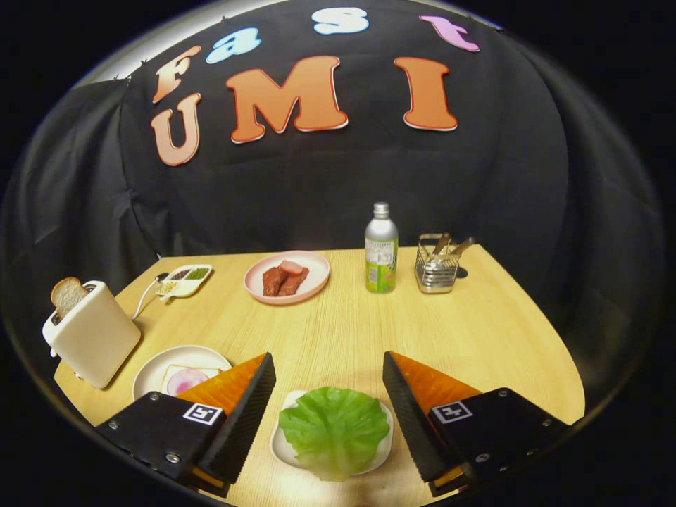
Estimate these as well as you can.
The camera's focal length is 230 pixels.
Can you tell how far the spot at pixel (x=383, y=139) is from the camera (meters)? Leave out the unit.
0.561
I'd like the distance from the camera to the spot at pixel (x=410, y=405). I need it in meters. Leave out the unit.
0.076
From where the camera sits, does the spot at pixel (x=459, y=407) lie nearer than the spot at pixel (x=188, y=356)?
Yes
